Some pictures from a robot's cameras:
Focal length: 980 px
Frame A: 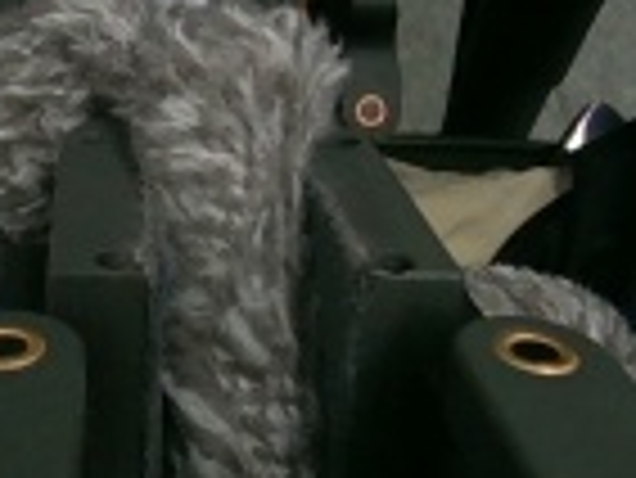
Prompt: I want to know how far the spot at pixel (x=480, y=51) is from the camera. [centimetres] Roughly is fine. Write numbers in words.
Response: fifty-six centimetres

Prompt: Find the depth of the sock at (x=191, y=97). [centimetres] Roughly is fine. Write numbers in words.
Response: nine centimetres

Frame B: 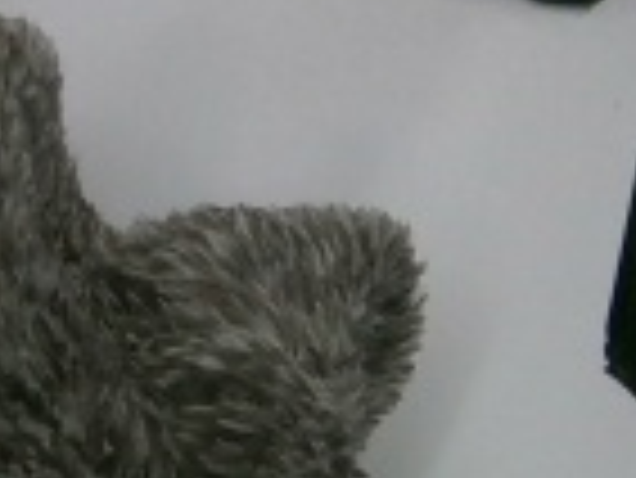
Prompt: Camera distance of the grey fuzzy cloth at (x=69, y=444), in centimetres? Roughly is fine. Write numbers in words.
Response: ten centimetres

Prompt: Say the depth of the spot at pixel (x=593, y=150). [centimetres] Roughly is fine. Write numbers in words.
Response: twenty-three centimetres

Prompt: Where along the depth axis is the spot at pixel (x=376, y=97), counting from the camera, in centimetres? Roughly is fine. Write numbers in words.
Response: twenty-two centimetres

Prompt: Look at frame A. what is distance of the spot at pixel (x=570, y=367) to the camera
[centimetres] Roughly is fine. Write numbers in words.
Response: seven centimetres

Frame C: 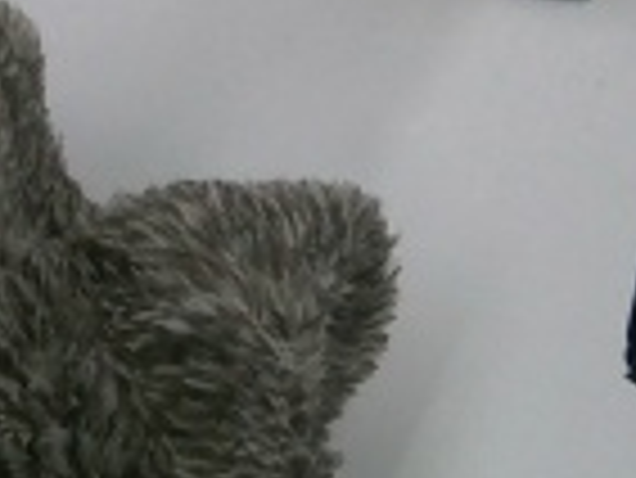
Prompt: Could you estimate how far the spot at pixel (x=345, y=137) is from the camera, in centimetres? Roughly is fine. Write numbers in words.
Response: twenty-two centimetres

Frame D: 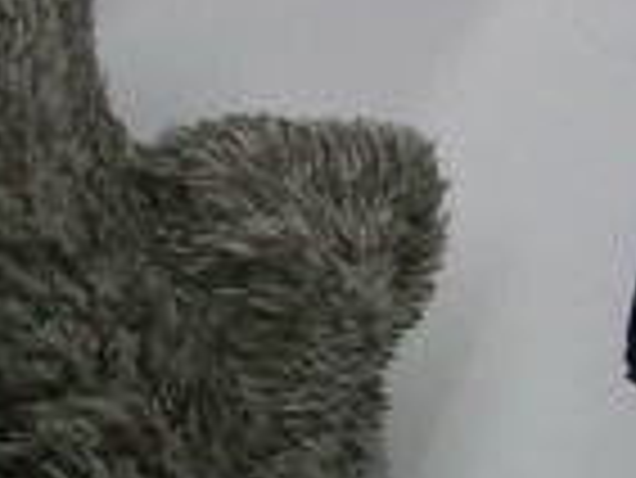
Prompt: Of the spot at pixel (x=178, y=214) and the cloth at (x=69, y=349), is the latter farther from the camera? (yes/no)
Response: no

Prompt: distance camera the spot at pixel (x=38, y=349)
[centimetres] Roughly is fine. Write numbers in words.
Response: ten centimetres

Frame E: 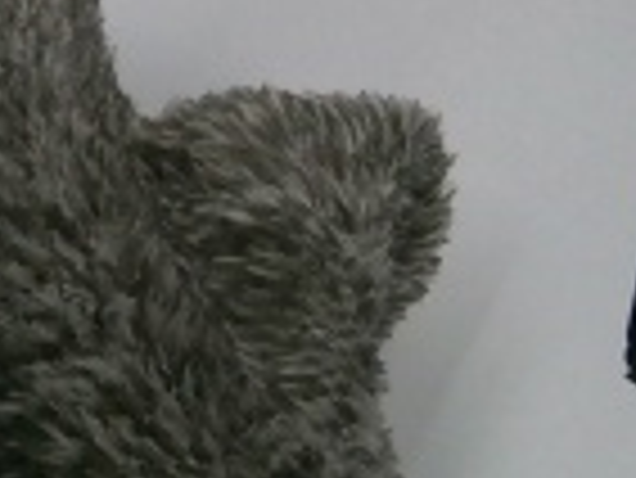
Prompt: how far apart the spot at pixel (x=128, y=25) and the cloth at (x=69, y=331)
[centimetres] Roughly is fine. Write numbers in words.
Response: twelve centimetres

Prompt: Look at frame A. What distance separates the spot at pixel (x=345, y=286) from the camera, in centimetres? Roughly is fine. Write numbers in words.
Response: eight centimetres

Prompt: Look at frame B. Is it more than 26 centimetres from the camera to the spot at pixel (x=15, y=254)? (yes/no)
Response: no

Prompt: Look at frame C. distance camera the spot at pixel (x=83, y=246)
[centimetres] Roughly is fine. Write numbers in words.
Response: fifteen centimetres

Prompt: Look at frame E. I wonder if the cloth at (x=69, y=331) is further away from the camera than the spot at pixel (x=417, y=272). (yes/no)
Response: no

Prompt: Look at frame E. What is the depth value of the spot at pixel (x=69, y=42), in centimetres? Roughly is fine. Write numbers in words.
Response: thirteen centimetres

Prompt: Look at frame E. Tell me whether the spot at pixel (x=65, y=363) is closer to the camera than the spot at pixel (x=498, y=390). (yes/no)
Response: yes

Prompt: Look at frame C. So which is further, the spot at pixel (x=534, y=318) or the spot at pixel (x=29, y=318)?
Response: the spot at pixel (x=534, y=318)

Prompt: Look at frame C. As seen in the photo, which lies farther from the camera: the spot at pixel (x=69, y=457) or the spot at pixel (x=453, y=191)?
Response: the spot at pixel (x=453, y=191)

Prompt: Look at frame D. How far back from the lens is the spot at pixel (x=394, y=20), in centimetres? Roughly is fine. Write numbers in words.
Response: twenty-three centimetres

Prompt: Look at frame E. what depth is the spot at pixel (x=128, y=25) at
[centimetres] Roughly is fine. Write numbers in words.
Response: twenty-one centimetres

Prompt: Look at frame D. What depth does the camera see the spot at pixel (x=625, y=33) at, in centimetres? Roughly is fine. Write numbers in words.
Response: twenty-four centimetres

